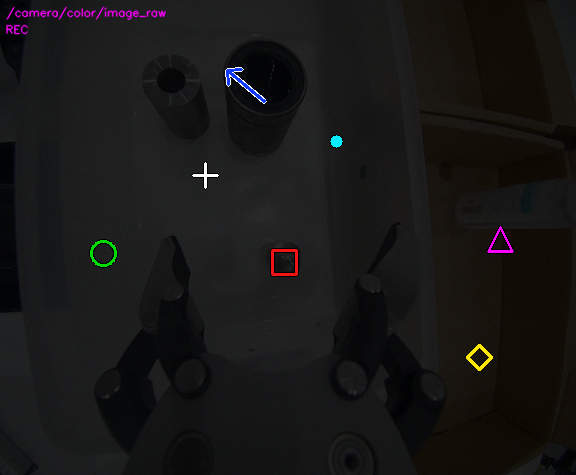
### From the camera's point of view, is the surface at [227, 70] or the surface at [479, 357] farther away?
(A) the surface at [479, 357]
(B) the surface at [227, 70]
A

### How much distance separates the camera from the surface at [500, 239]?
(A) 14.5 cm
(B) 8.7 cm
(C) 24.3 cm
C

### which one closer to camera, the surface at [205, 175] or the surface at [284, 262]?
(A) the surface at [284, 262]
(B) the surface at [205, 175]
A

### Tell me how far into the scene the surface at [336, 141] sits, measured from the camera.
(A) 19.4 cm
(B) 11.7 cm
A

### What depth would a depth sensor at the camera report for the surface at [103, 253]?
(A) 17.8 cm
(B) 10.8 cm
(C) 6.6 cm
A

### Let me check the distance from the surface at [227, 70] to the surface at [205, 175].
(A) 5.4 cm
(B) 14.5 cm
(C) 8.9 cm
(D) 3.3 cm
C

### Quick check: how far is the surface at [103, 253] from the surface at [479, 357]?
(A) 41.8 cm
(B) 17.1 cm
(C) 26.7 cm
A

